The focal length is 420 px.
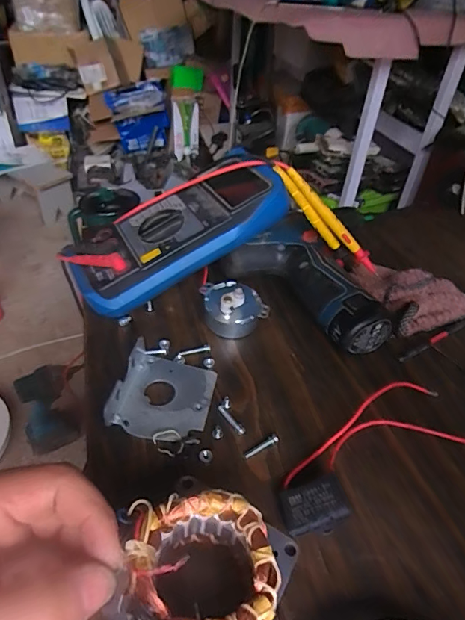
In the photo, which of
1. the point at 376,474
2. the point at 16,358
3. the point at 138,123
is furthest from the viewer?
the point at 138,123

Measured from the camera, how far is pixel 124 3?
2118mm

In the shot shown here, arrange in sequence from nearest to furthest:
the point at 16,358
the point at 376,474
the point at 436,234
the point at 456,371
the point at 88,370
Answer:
the point at 376,474 → the point at 88,370 → the point at 456,371 → the point at 436,234 → the point at 16,358

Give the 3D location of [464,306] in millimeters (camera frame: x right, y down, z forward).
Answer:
(227, -3, 408)

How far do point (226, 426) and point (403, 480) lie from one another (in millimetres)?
121

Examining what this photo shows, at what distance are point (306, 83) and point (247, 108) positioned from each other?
10.87 inches

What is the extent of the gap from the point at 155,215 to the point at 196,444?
0.691 ft

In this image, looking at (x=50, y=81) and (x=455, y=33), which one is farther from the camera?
(x=50, y=81)

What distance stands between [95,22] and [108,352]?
2.160 meters

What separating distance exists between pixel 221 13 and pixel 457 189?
182.6 cm

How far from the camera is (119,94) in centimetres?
195.4

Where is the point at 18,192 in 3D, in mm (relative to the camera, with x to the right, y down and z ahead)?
(-929, -511, 1809)

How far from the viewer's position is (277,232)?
0.410 m

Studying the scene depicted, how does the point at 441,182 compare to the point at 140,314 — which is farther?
the point at 441,182

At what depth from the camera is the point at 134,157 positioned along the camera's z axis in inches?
84.99

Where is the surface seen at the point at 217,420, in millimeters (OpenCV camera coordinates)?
(-10, 78, 293)

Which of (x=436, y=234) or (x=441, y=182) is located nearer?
(x=436, y=234)

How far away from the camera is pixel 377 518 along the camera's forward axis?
25.2cm

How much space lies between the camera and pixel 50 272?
1.617m

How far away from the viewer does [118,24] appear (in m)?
2.277

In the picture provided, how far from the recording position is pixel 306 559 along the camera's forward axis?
0.231m

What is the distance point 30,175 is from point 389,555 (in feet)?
6.455

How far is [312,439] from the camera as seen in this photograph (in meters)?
0.293
